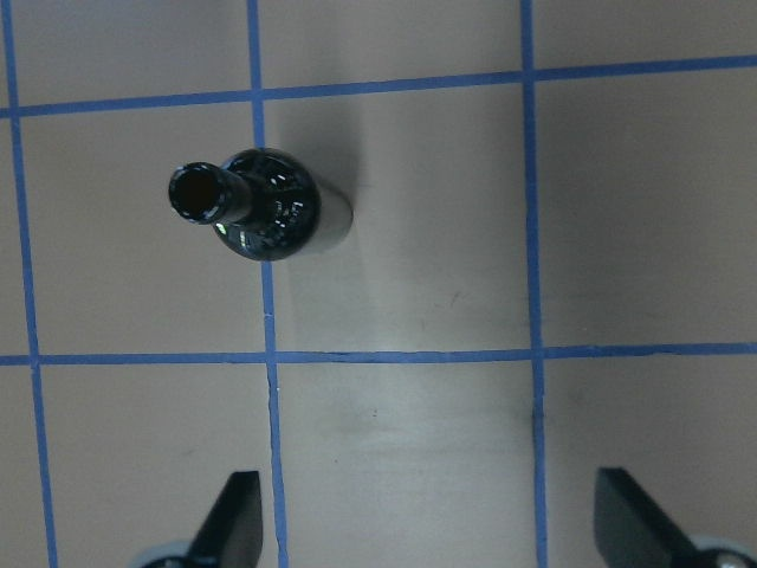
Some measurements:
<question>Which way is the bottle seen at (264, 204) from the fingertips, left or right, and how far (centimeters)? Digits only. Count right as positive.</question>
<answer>-8</answer>
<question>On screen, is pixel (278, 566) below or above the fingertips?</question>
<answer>below</answer>
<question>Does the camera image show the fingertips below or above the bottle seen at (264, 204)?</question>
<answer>below</answer>
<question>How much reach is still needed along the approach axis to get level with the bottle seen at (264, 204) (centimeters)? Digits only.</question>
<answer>15</answer>
